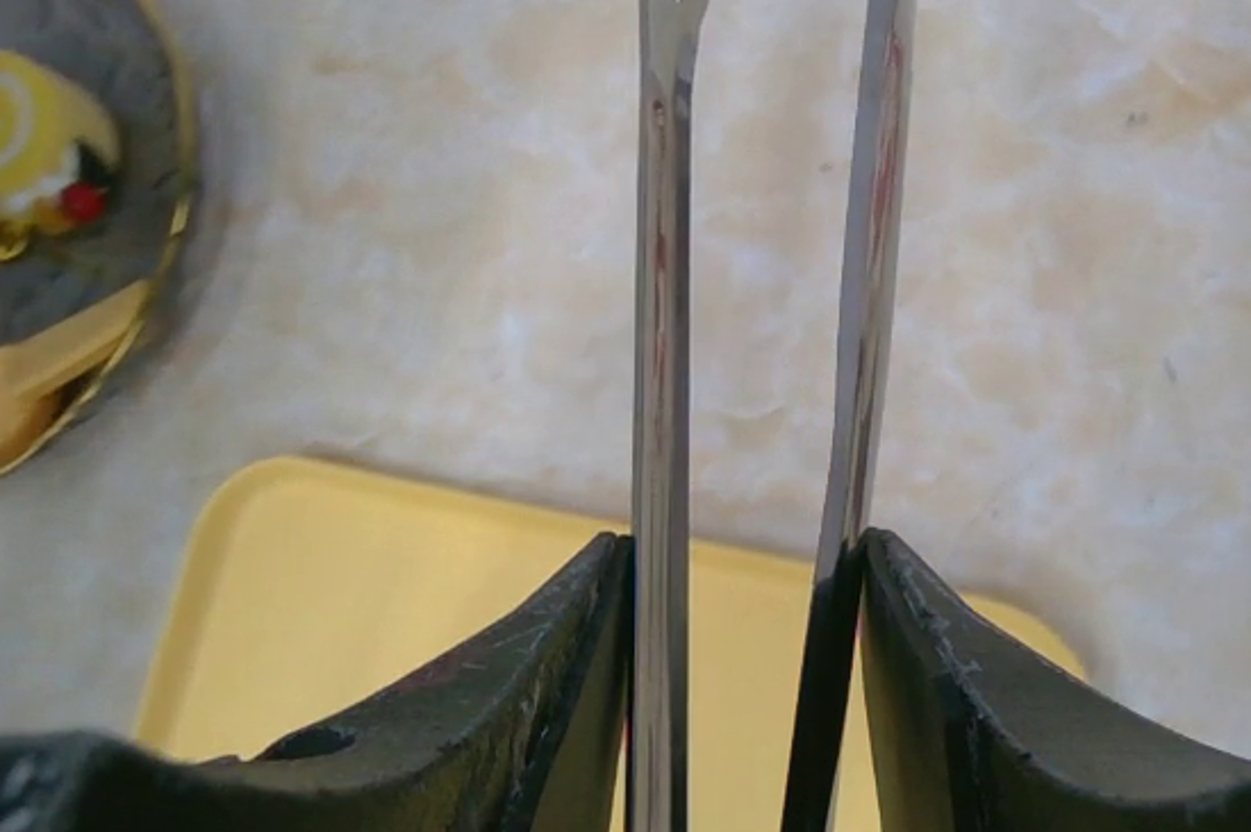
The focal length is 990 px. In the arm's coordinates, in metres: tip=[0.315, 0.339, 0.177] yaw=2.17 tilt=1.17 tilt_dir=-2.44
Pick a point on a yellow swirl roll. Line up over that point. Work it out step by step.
Yellow swirl roll: at (12, 132)
Where the gripper would land: (878, 631)
Error right in the image ≈ -0.308 m
Error up in the image ≈ 0.180 m
Image right, in the arm's axes = (cos(yaw), sin(yaw)) = (cos(2.17), sin(2.17)) = (-0.564, 0.826)
Image up, in the arm's axes = (-sin(yaw), cos(yaw)) = (-0.826, -0.564)
Move = error right * image right + error up * image up = -0.308 * (-0.564, 0.826) + 0.180 * (-0.826, -0.564) = (0.025, -0.356) m
Target = tip + move = (0.315, 0.339) + (0.025, -0.356) = (0.340, -0.017) m
Length of the move = sqrt(0.025^2 + (-0.356)^2) = 0.357 m
Lined up before the move (within 0.02 m)? 0.357 >= 0.02, so no
